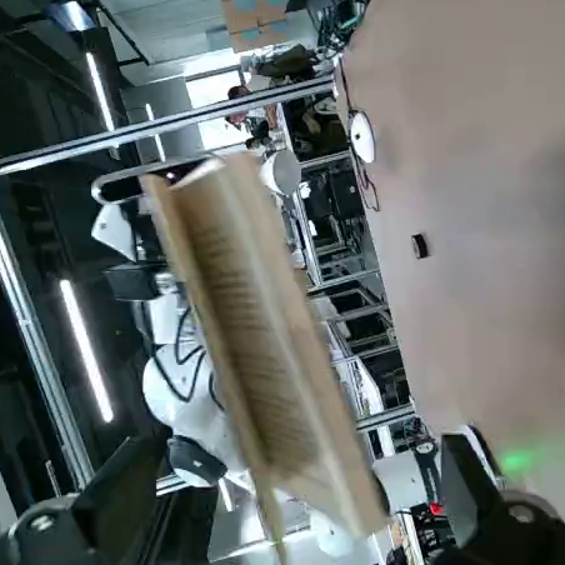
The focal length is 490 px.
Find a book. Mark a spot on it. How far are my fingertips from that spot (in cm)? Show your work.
Where the fingertips would meet: at (301, 436), depth ≈ 15.6 cm
Book: at (216, 220), depth ≈ 21.3 cm
Ahead = object depth − fingertip depth = 21.3 − 15.6 = 5.7 cm
Right of the fingertips ≈ -4.0 cm
Down from the fingertips ≈ -7.5 cm
Distance = √(ahead² + right² + down²) = √(5.7² + (-4.0)² + (-7.5)²) = 10.2 cm
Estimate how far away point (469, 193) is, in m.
0.77
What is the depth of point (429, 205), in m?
0.98
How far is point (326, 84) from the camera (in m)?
1.60
